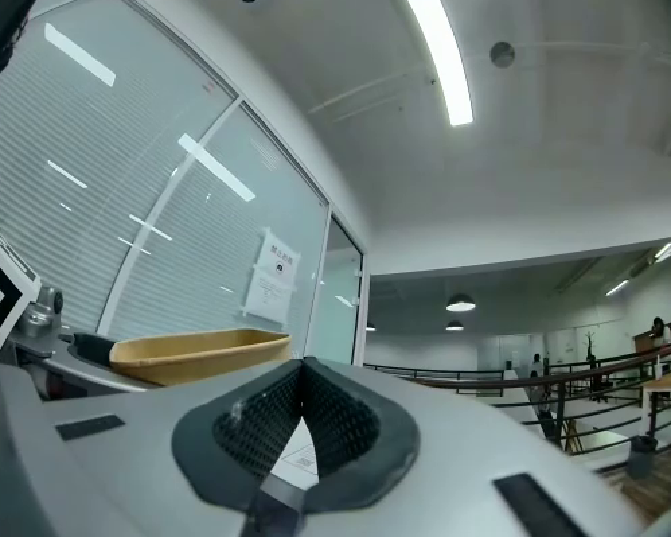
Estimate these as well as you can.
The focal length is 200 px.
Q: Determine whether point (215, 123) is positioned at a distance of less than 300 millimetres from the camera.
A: No.
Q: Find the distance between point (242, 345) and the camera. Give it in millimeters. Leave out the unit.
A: 240
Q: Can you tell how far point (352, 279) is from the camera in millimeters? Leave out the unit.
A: 2193
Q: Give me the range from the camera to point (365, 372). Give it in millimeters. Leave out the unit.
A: 101
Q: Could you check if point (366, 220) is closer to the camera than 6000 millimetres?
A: Yes.
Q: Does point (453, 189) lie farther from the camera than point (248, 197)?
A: Yes.
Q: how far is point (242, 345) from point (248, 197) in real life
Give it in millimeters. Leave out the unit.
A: 922
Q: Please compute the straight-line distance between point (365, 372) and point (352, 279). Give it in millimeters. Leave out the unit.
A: 2099
